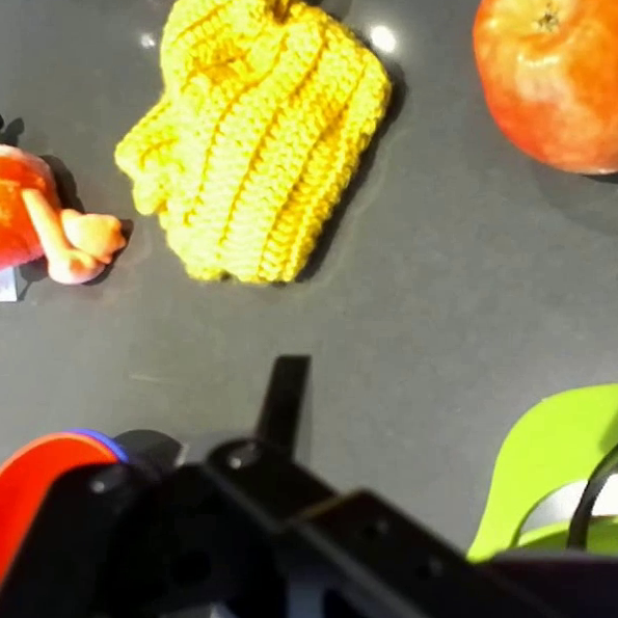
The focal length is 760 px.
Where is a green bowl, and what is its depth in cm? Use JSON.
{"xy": [544, 446], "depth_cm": 24.4}
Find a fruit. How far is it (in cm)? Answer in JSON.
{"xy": [591, 57], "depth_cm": 27.1}
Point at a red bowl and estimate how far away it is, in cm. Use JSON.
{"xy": [10, 514], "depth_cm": 45.1}
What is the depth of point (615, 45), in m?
0.270
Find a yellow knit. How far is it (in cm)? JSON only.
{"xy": [264, 140], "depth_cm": 40.1}
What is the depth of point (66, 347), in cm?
52.7
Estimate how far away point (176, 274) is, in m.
0.480
